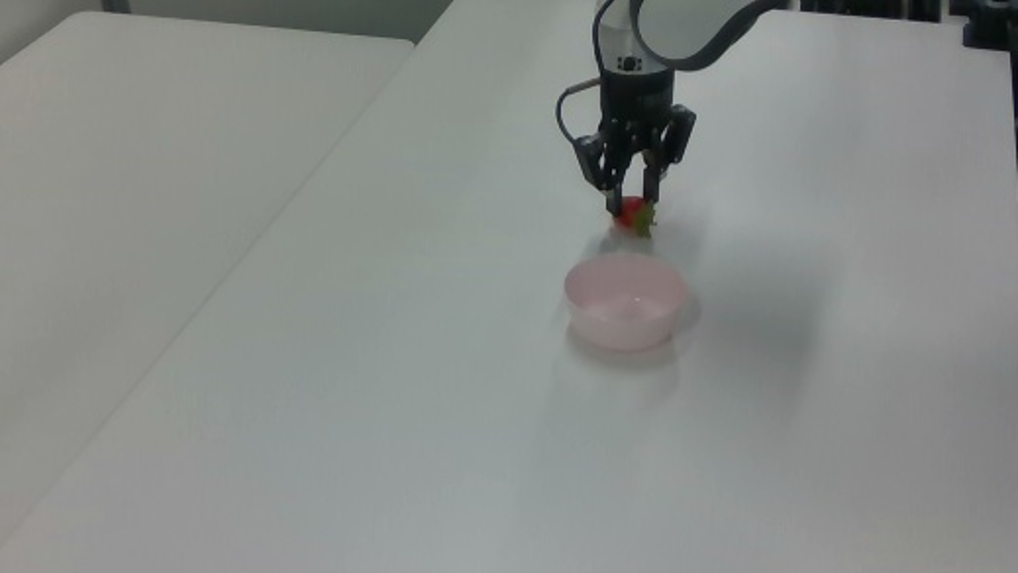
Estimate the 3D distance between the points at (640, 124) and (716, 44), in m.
0.226
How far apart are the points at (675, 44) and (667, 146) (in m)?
0.286
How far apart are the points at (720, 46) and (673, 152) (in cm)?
26.9
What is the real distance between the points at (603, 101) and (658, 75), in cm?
6.3
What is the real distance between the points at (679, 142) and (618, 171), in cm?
7.7
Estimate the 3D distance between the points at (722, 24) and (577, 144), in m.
0.265
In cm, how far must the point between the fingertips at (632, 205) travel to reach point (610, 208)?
3.5
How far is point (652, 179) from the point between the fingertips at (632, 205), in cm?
3.6
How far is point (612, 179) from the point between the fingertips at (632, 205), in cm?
6.0
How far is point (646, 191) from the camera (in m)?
1.325
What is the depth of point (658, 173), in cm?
130.0
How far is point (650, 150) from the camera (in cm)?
128.2
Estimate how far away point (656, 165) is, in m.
1.286
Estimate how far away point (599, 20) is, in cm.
117.1
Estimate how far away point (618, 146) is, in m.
1.250
